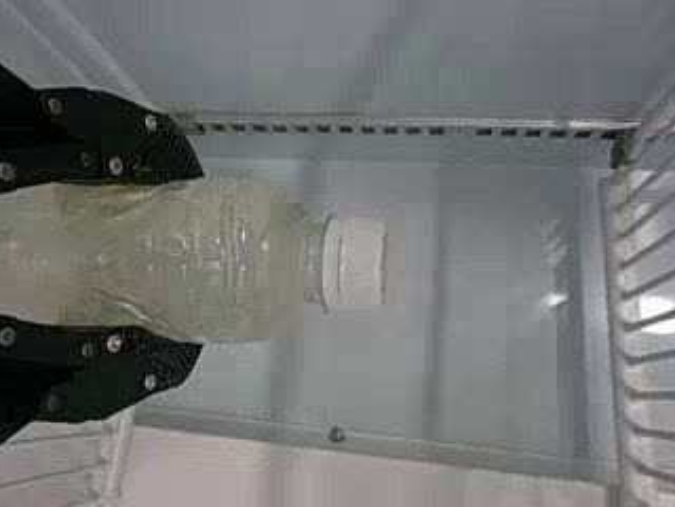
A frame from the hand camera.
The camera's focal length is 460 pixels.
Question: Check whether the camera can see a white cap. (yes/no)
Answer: Yes.

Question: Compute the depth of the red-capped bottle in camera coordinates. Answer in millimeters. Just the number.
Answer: Not visible.

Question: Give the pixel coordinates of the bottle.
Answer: (x=205, y=258)

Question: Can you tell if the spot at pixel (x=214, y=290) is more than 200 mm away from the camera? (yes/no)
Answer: No.

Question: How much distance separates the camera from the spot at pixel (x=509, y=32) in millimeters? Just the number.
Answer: 201

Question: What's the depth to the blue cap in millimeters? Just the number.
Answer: Not in the image.

